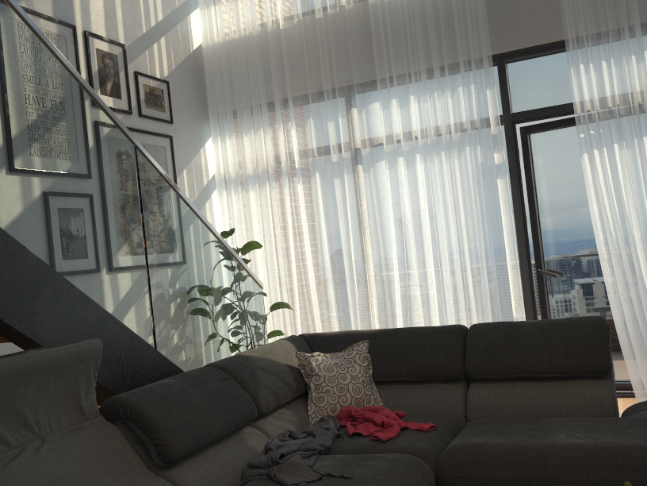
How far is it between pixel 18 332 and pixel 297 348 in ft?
5.35

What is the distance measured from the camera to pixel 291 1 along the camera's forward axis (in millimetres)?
5462

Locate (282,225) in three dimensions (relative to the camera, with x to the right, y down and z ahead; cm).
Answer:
(-33, -14, 565)

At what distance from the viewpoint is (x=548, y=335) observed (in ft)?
10.9

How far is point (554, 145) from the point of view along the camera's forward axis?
5.20 meters

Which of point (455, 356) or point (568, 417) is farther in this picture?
point (455, 356)

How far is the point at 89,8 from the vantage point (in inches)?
183

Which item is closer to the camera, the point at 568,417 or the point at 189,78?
the point at 568,417

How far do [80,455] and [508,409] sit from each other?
6.24 feet

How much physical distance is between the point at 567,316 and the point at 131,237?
348 cm

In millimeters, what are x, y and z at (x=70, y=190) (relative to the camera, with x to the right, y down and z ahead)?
(-969, -202, 2664)

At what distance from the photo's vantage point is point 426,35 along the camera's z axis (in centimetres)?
519

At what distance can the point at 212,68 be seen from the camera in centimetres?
580

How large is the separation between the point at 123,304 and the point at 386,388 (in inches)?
54.8

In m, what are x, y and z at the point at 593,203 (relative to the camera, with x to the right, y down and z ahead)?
(1.78, -0.26, 4.69)

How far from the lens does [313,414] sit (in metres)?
3.31

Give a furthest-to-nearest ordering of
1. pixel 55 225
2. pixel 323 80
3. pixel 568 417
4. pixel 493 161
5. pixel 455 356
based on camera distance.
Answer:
pixel 323 80
pixel 493 161
pixel 455 356
pixel 568 417
pixel 55 225

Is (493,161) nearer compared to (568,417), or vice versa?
(568,417)

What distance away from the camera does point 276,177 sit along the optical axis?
5643 mm

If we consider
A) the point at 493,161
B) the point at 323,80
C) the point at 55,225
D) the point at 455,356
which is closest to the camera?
the point at 55,225

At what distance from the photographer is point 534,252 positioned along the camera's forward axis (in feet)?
17.3

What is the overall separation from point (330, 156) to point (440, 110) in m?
0.95

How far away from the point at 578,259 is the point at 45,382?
4.02 metres
